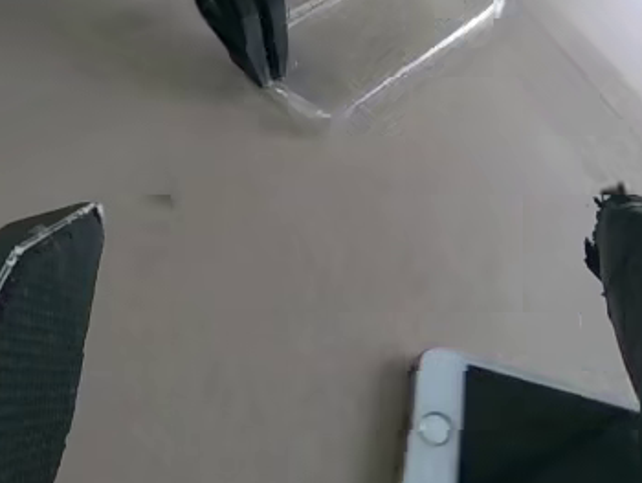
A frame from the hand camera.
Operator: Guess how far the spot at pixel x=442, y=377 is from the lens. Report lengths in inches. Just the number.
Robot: 9.7
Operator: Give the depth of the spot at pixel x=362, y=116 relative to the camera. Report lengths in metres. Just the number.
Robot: 0.309
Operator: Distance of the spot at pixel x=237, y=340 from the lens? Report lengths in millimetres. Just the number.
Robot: 243
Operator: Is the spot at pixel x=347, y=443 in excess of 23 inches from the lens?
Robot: nope
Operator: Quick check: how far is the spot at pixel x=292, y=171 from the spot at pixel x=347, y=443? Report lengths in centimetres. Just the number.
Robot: 10.5
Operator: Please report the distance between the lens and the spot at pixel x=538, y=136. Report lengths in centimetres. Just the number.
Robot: 32.7
